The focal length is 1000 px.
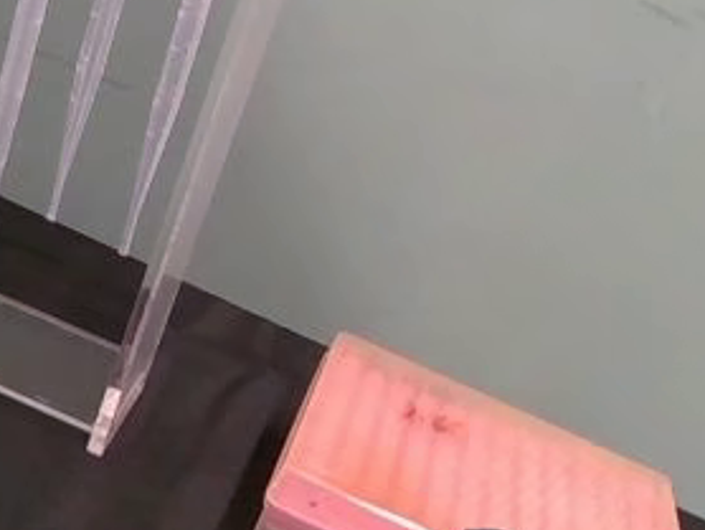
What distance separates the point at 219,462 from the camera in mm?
340

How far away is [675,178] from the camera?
2.254 ft

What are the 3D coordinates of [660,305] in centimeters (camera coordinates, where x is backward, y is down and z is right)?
(-73.0, 2.7, 20.7)

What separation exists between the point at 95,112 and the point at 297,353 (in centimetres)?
38.8

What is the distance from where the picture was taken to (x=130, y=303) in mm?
399

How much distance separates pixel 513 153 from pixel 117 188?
293 millimetres

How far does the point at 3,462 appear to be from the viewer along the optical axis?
0.976 ft

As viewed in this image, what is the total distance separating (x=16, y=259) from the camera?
15.48 inches

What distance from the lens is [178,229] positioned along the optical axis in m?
0.296

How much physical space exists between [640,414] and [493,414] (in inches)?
18.82

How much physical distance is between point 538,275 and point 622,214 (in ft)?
0.230

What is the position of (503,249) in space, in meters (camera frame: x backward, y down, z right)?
(-0.728, -0.011, 0.103)

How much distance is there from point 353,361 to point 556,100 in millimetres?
398

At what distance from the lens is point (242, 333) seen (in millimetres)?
410

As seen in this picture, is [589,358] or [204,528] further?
[589,358]

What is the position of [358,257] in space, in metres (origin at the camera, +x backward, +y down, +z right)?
(-0.748, -0.006, 0.003)

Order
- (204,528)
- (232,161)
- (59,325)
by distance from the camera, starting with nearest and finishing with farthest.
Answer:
(204,528), (59,325), (232,161)

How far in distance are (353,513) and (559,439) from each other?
0.092m

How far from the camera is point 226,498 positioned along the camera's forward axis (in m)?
0.328

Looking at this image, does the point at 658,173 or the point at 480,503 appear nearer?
the point at 480,503

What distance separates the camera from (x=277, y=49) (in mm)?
684

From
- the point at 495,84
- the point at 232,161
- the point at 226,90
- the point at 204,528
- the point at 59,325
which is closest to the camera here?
the point at 226,90

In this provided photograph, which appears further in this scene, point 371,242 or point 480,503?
point 371,242
